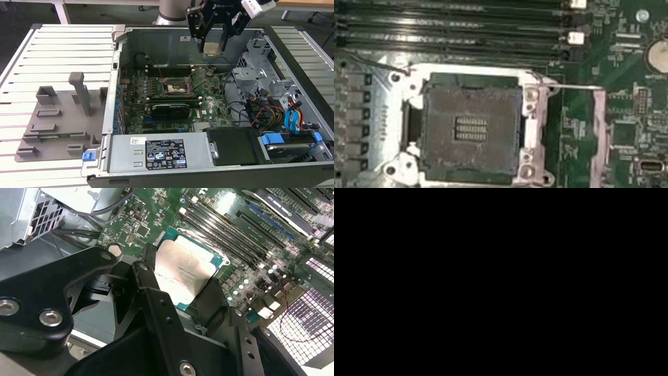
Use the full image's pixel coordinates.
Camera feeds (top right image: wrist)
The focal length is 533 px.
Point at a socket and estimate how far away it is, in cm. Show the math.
Pixel: (470, 129)
Opposite edges: (399, 124), (542, 130)
Size in the image = sqrt((542 - 399)^2 + (130 - 124)^2) = 143 px
Actual size ≈ 8.7 cm
Depth = focal length * actual size / size in the image = 533 * 8.7 / 143 = 32.4 cm
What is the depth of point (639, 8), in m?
0.326
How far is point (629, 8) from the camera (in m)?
0.325
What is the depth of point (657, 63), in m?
0.321
